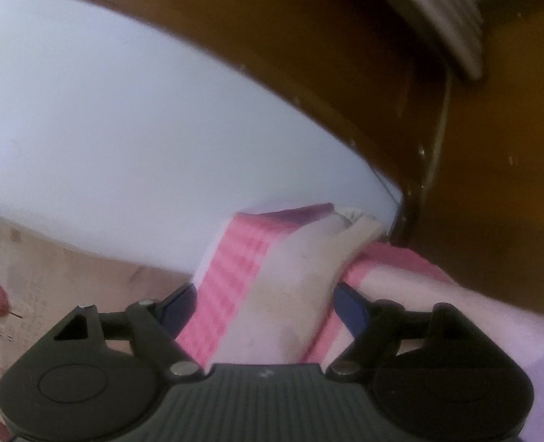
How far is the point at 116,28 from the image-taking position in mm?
324

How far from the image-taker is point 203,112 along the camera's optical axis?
42.7cm

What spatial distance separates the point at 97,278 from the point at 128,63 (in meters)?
0.359

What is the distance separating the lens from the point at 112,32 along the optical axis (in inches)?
12.71

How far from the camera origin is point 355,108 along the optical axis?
56.1cm

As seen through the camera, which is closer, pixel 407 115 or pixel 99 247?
pixel 99 247

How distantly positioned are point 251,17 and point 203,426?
23.02 inches

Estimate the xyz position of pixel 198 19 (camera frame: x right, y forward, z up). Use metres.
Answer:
(-0.133, 0.384, 0.368)

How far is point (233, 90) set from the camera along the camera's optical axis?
44.4cm

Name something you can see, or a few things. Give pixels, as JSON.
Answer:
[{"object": "sleeve", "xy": [306, 271]}]

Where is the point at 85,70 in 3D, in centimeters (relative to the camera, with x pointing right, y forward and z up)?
(-30.7, 31.9, 25.0)

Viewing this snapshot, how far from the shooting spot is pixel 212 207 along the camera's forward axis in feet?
1.505

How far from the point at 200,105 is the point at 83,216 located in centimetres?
26.7

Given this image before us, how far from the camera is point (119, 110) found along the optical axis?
14.25 inches

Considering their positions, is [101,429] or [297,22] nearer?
[101,429]

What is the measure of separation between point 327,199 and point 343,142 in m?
0.131

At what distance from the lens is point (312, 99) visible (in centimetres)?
51.2

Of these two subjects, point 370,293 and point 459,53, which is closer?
point 370,293
